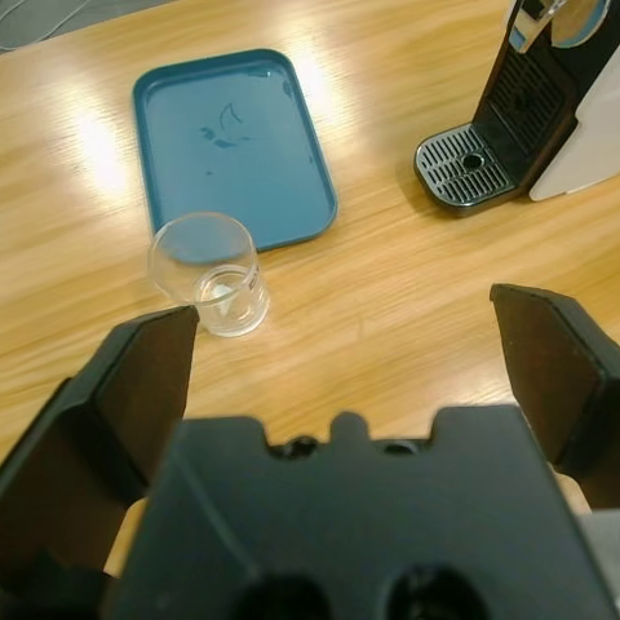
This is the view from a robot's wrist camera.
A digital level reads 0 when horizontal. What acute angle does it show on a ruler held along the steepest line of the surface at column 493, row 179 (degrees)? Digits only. 4
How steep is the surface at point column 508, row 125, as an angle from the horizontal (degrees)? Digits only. 86
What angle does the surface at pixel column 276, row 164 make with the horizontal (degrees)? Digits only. 0
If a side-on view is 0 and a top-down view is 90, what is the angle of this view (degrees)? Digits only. 69
